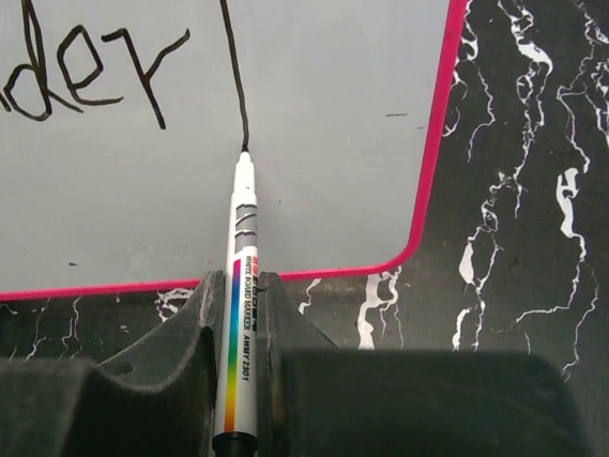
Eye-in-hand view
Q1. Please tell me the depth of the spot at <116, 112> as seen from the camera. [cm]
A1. 18.1 centimetres from the camera.

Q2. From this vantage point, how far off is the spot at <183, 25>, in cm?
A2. Around 15.9 centimetres.

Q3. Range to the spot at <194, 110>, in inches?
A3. I'd say 7.2 inches.

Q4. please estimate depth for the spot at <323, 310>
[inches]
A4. That's 10.9 inches.

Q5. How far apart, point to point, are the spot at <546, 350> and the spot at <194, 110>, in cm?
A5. roughly 23.0 centimetres

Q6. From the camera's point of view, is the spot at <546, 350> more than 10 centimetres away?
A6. yes

